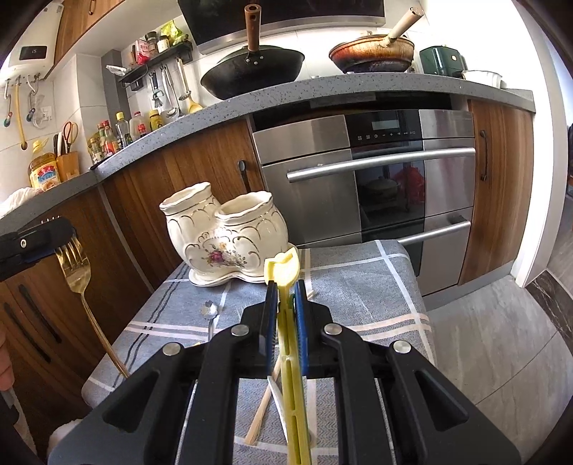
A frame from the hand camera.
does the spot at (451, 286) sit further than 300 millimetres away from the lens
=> Yep.
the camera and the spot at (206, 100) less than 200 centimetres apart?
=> Yep.
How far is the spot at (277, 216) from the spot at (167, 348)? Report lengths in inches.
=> The spot at (277, 216) and the spot at (167, 348) sit about 9.3 inches from each other.
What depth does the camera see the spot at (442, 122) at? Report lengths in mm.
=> Measured from the camera, the spot at (442, 122) is 388 millimetres away.
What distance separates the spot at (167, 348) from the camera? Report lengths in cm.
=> In this image, the depth of the spot at (167, 348) is roughly 6.4 centimetres.
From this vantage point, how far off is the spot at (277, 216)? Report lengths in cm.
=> The estimated depth of the spot at (277, 216) from the camera is 29.0 centimetres.
